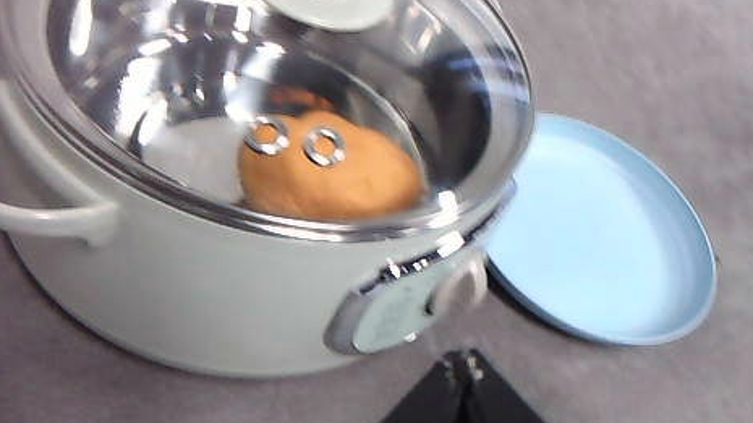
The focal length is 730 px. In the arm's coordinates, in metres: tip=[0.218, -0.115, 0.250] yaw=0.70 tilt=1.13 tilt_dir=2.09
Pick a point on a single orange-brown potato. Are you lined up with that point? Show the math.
Single orange-brown potato: at (329, 170)
Going straight down, the gripper lands: below the picture
Offset right in the picture ≈ -0.018 m
Offset up in the picture ≈ 0.181 m
Picture right, in the arm's axes = (cos(yaw), sin(yaw)) = (cos(0.70), sin(0.70)) = (0.765, 0.644)
Picture up, in the arm's axes = (-sin(yaw), cos(yaw)) = (-0.644, 0.765)
Move = offset right · picture right + offset up · picture up = -0.018 · (0.765, 0.644) + 0.181 · (-0.644, 0.765) = (-0.130, 0.127) m
Goal = tip + move = (0.218, -0.115) + (-0.130, 0.127) = (0.088, 0.012) m
Length of the move = √((-0.130)² + 0.127²) = 0.182 m
Lined up (within 0.02 m)? 0.182 ≥ 0.02, so no
